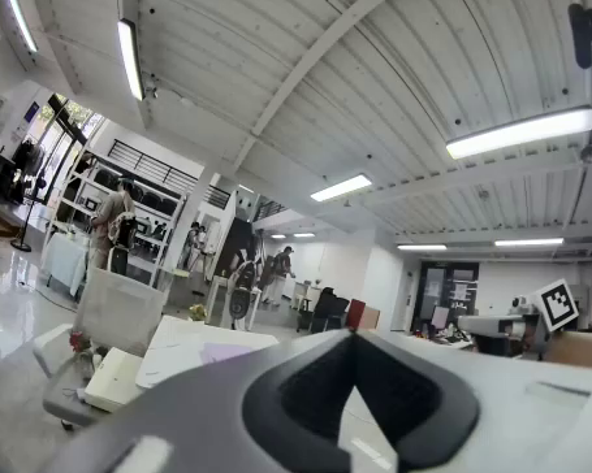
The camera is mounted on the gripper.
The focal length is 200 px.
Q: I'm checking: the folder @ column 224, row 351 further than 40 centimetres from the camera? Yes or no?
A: Yes
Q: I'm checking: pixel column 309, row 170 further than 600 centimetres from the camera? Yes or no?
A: No
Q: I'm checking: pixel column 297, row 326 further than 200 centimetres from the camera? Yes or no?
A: Yes
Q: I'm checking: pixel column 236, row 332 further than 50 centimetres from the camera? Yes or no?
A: Yes
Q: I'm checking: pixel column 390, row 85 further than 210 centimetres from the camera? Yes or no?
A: No
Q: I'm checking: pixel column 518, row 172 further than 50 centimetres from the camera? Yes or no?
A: Yes
